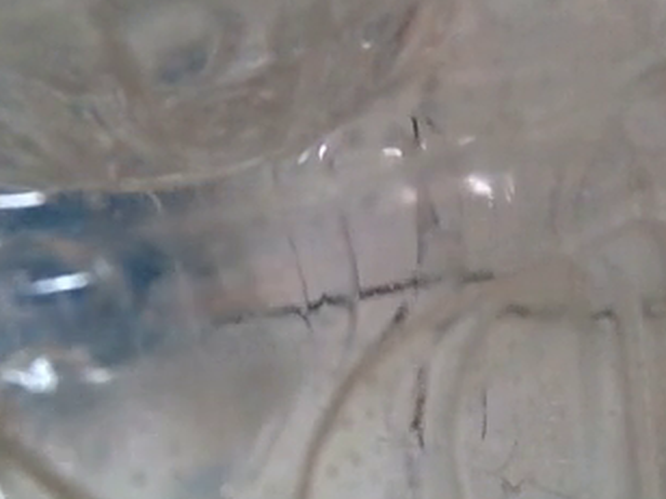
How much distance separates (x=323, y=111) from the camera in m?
0.256

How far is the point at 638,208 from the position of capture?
0.785ft

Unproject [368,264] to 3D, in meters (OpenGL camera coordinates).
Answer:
(0.010, -0.004, -0.242)

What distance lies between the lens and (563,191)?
241mm

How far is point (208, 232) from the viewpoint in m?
0.242

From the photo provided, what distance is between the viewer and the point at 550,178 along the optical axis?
242mm

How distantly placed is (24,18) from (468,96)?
0.462 feet

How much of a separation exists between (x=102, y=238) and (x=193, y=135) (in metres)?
0.043

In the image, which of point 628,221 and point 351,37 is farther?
point 351,37

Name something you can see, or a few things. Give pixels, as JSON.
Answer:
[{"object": "clear bottle", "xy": [238, 322]}]

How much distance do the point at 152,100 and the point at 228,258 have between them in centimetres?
6.1

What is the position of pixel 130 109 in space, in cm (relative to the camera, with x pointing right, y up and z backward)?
(-6.2, 4.3, -26.8)

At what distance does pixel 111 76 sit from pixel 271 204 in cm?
7.0

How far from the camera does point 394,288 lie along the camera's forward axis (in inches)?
9.41

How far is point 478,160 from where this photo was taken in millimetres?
245

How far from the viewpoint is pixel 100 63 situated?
270 mm

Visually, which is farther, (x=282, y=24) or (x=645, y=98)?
(x=282, y=24)

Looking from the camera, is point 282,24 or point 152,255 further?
point 282,24
